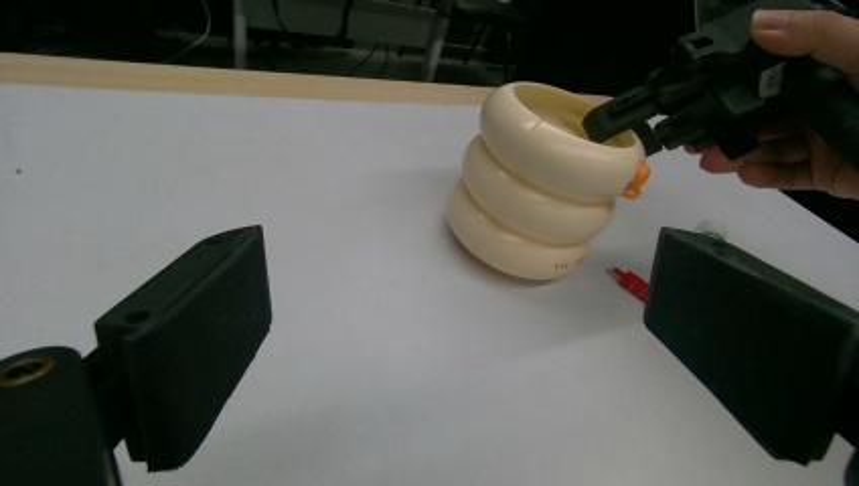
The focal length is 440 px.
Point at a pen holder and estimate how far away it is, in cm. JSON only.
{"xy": [543, 181], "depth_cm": 23.7}
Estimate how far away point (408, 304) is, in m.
0.255
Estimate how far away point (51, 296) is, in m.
0.203
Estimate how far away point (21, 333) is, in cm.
18.7
